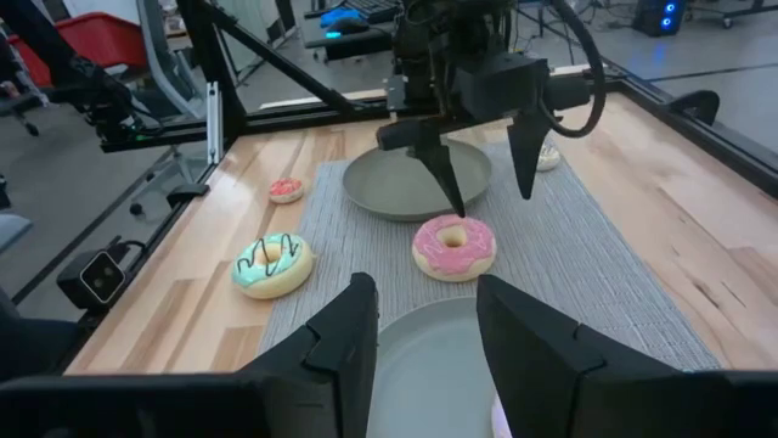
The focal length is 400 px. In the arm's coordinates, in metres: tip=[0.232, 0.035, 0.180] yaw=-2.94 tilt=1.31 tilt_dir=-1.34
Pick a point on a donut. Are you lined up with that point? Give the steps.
Donut: pixel (452, 247)
Where the gripper would land if it went straight down: below the picture
Offset right in the picture: about 0.035 m
Offset up in the picture: about 0.223 m
Picture right, in the arm's axes = (cos(yaw), sin(yaw)) = (cos(-2.94), sin(-2.94)) = (-0.980, -0.200)
Picture up, in the arm's axes = (-sin(yaw), cos(yaw)) = (0.200, -0.980)
Move = offset right * picture right + offset up * picture up = 0.035 * (-0.980, -0.200) + 0.223 * (0.200, -0.980) = (0.010, -0.226) m
New position = tip + move = (0.232, 0.035) + (0.010, -0.226) = (0.242, -0.191) m
Distance to move = sqrt(0.010^2 + (-0.226)^2) = 0.226 m
Lined up (within 0.02 m)? 0.226 >= 0.02, so no
